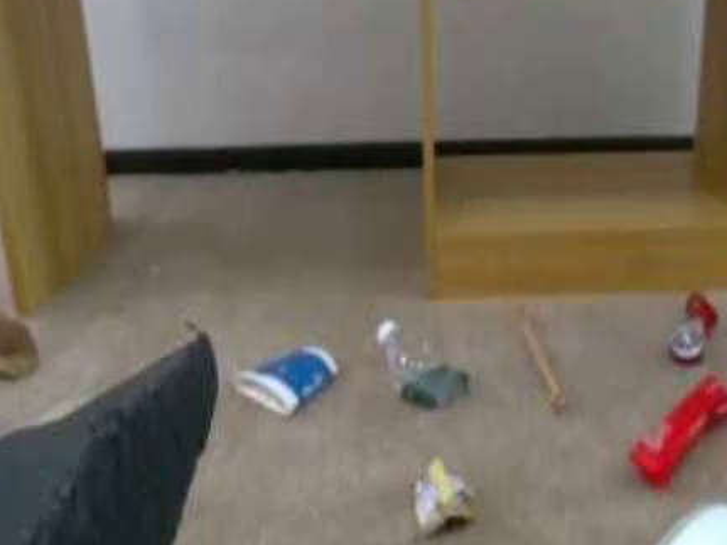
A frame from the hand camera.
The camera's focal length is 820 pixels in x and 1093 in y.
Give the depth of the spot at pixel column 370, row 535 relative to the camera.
0.90 m.

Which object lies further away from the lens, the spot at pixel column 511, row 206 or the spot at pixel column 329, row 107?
The spot at pixel column 329, row 107.

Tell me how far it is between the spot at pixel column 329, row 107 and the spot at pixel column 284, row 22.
0.17 m.

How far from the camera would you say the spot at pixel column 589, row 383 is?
1.12 m.

